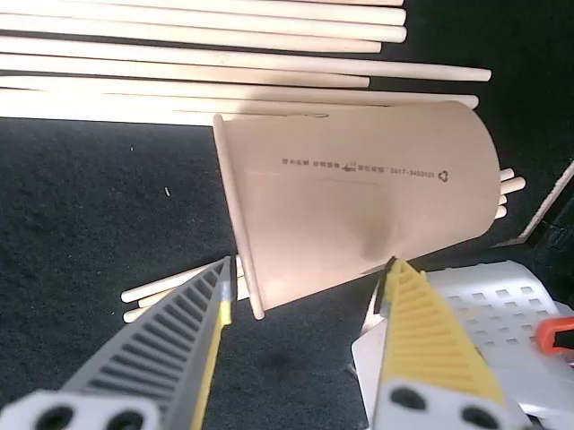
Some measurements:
Tell me the distance from the camera to the surface at [291, 107]. I need it in centimeters. No need to be exact.
Answer: approx. 17cm
Find the depth of the surface at [552, 319]. I need it in centimeters. No need to be exact.
Answer: approx. 20cm
Of the two, the surface at [144, 139] and the surface at [399, 353], which one is farther back?
Answer: the surface at [144, 139]
Distance of the surface at [431, 405] from the lens (centimeters)? No need to be exact.
Answer: approx. 7cm
Give me the range from the camera to the surface at [373, 222]. I need it in centimeters. No need to be exact.
Answer: approx. 14cm
Tell me the distance between the surface at [431, 405] and the surface at [291, 107]. I need it in centimeters. No need to be exact.
Answer: approx. 13cm
How far does the surface at [192, 13] lie from the point of view of this shot (centimeters)? No need to be exact.
Answer: approx. 16cm
